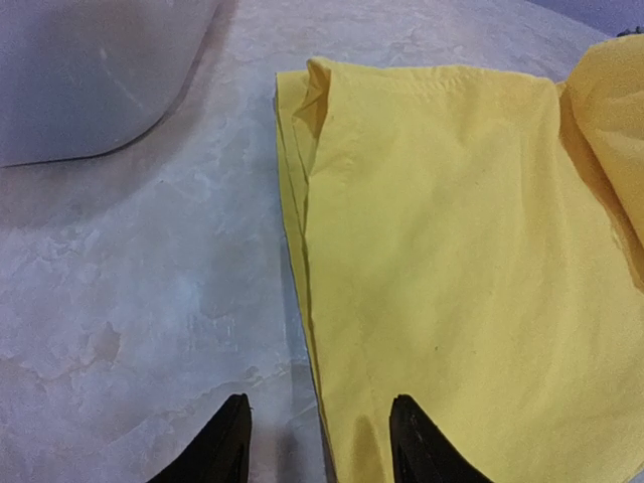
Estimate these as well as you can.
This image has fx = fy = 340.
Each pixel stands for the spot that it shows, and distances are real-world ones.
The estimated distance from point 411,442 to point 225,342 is 0.107 m.
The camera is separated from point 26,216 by 0.173 m.
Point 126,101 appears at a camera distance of 0.164 m.
